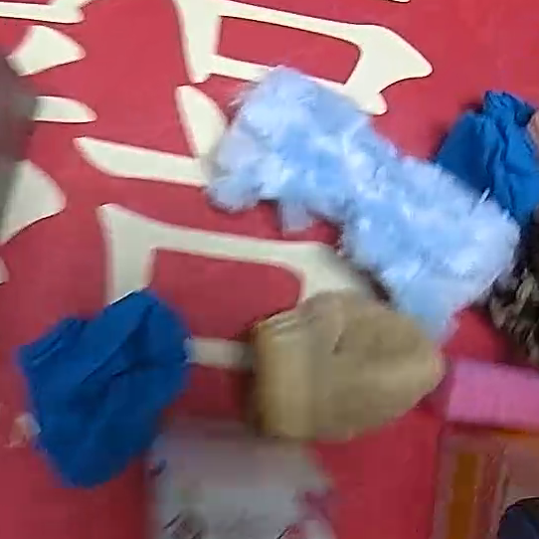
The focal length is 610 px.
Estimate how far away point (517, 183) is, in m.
0.227
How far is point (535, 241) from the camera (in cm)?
24.4
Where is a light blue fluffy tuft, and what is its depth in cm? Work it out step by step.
Pixel: (299, 145)
Opposite edges: (233, 121), (496, 281)
Size in pixels = √((496 - 233)² + (281 - 121)²) = 308 px
Actual size ≈ 12.7 cm
Depth = focal length × actual size / size in pixels = 610 × 12.7 / 308 = 25.2 cm
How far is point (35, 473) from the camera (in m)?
0.278
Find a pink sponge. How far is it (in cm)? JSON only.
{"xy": [498, 397], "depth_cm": 25.0}
